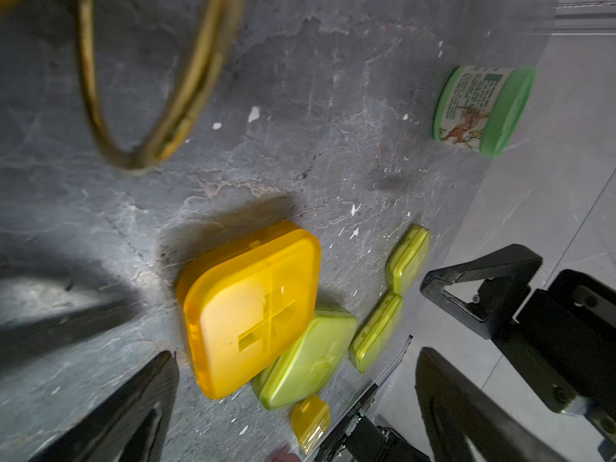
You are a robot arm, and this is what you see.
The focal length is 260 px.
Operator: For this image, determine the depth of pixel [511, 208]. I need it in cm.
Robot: 58.4cm
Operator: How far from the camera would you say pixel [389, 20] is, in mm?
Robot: 133mm
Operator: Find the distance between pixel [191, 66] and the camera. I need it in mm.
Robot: 75mm
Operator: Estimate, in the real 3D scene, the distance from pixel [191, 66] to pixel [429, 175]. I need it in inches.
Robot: 10.6in
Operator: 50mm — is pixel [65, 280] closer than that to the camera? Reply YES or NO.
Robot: NO
